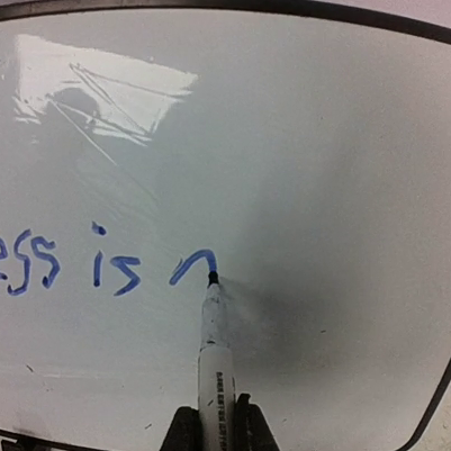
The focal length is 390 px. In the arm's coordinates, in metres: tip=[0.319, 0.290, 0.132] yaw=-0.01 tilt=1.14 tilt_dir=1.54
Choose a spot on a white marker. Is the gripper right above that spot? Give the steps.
White marker: pixel (217, 396)
Going straight down, the gripper lands at: (224, 423)
Offset right in the image ≈ -0.002 m
Offset up in the image ≈ 0.005 m
Image right, in the arm's axes = (cos(yaw), sin(yaw)) = (cos(-0.01), sin(-0.01)) = (1.000, -0.010)
Image up, in the arm's axes = (-sin(yaw), cos(yaw)) = (0.010, 1.000)
Move = offset right · image right + offset up · image up = -0.002 · (1.000, -0.010) + 0.005 · (0.010, 1.000) = (-0.002, 0.005) m
New position = tip + move = (0.319, 0.290) + (-0.002, 0.005) = (0.317, 0.295) m
Length of the move = √((-0.002)² + 0.005²) = 0.005 m
Lined up (within 0.02 m)? 0.005 < 0.02, so yes
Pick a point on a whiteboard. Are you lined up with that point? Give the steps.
Whiteboard: pixel (60, 159)
Going straight down, the gripper lands at: (224, 423)
Offset right in the image ≈ -0.053 m
Offset up in the image ≈ 0.072 m
Image right, in the arm's axes = (cos(yaw), sin(yaw)) = (cos(-0.01), sin(-0.01)) = (1.000, -0.010)
Image up, in the arm's axes = (-sin(yaw), cos(yaw)) = (0.010, 1.000)
Move = offset right · image right + offset up · image up = -0.053 · (1.000, -0.010) + 0.072 · (0.010, 1.000) = (-0.052, 0.073) m
New position = tip + move = (0.319, 0.290) + (-0.052, 0.073) = (0.267, 0.363) m
Length of the move = √((-0.052)² + 0.073²) = 0.090 m
Lined up (within 0.02 m)? 0.090 ≥ 0.02, so no
